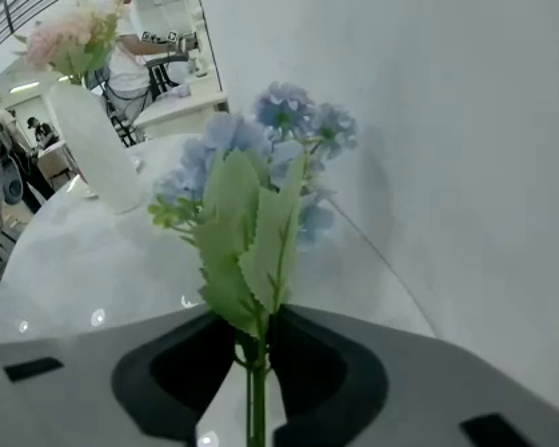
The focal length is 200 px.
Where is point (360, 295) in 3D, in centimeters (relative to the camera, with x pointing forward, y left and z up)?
(16.1, -6.8, -6.0)

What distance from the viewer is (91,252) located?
0.685 ft

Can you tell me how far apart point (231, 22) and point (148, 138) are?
29.36 inches

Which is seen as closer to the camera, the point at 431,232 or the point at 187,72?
the point at 431,232

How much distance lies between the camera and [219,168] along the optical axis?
86 millimetres

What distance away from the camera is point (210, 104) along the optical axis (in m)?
0.83

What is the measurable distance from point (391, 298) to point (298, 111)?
162mm

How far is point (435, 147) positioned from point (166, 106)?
4.042 ft

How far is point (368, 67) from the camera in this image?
0.11 meters

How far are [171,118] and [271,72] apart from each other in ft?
2.63

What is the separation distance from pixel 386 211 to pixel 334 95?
0.11 meters

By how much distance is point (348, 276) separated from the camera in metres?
0.17

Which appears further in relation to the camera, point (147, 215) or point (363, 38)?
point (147, 215)

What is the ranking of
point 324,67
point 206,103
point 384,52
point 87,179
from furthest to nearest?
1. point 206,103
2. point 87,179
3. point 324,67
4. point 384,52

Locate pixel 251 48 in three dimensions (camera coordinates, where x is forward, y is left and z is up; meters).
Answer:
(0.295, 0.044, 0.329)

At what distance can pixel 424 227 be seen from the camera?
4.85 inches

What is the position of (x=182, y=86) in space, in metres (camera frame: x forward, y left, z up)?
(0.928, 0.558, 0.808)

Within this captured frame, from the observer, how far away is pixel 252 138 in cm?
10.0

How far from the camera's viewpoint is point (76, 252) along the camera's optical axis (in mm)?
210

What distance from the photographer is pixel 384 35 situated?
8.7 cm

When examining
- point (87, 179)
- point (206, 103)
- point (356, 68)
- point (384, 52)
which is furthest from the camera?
point (206, 103)

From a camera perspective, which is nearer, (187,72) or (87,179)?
(87,179)

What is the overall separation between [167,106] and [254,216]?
1175mm
